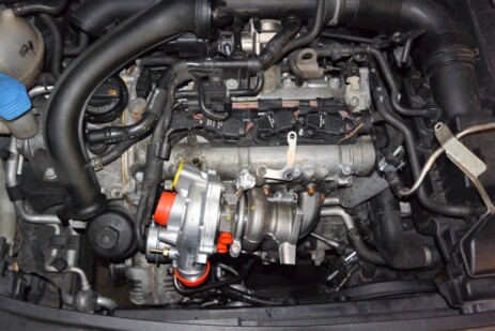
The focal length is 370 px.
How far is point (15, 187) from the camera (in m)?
0.646
